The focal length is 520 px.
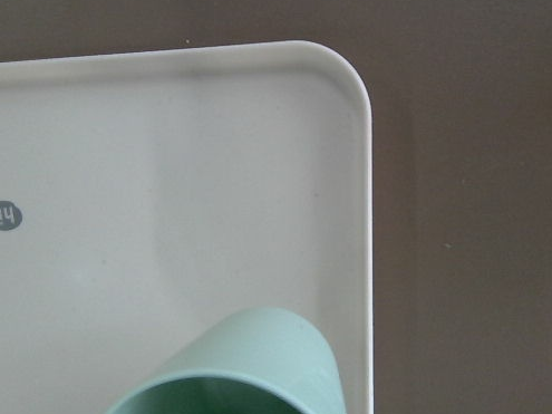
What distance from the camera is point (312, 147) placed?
0.232 meters

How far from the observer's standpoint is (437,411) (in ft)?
0.736

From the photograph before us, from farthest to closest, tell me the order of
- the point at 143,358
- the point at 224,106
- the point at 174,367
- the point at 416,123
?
the point at 143,358, the point at 224,106, the point at 416,123, the point at 174,367

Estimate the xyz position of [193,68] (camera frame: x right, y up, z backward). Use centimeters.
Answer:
(-3.9, 6.6, -24.7)

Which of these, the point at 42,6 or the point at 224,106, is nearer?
the point at 224,106

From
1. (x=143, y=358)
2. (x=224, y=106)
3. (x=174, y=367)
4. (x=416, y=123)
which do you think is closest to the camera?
(x=174, y=367)

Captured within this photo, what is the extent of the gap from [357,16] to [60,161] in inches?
6.59

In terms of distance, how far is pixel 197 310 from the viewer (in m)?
0.255

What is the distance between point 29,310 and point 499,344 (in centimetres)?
23.6

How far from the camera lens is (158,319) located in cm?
26.2

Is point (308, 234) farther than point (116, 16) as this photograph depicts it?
No

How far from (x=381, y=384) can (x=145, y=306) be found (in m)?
0.121

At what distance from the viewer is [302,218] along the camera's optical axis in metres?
0.236

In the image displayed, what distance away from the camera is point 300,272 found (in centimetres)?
23.8

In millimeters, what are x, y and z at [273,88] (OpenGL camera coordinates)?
(-1, 54, -236)

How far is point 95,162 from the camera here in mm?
268

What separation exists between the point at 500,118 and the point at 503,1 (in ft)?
0.158

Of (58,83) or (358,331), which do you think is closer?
(358,331)

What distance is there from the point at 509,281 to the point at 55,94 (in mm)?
238

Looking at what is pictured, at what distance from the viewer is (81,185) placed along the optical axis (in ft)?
0.889

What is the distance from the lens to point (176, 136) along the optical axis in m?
0.253

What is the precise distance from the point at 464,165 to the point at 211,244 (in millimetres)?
122

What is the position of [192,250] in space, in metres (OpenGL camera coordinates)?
(-0.040, -0.021, -0.254)
